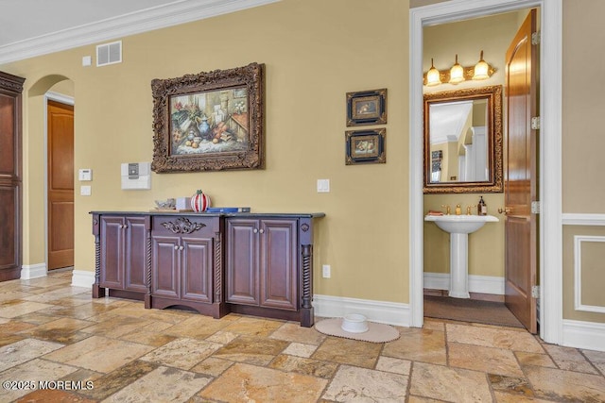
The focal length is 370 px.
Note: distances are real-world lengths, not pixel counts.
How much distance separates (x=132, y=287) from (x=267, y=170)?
1.74 meters

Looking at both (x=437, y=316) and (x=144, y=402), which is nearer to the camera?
(x=144, y=402)

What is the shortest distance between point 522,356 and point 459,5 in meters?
2.59

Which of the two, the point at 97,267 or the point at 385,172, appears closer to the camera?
the point at 385,172

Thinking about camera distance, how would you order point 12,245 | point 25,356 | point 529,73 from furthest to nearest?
point 12,245 → point 529,73 → point 25,356

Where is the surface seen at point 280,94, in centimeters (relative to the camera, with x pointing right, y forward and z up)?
(-21, 340, 99)

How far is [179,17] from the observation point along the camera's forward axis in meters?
3.78

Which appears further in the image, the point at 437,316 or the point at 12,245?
the point at 12,245

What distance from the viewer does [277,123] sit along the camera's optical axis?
342 cm

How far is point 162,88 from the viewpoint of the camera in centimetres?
384

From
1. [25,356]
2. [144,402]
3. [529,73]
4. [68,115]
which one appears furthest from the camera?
[68,115]

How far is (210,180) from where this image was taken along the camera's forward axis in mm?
3684

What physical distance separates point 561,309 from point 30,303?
4598 millimetres

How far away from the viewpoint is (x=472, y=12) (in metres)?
2.85

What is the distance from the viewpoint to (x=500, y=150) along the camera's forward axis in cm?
389

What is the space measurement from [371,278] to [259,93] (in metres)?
1.96

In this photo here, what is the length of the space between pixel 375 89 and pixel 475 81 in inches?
63.5

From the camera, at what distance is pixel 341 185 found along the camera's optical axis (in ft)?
10.5

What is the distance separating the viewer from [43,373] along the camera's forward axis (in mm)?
2105

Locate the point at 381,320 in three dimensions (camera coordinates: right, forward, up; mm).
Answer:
(659, 3055, -995)

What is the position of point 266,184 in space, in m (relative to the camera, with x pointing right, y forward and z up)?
(-0.34, 3.46, 0.16)

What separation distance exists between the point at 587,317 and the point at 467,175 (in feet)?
6.05

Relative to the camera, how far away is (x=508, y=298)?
3533 millimetres
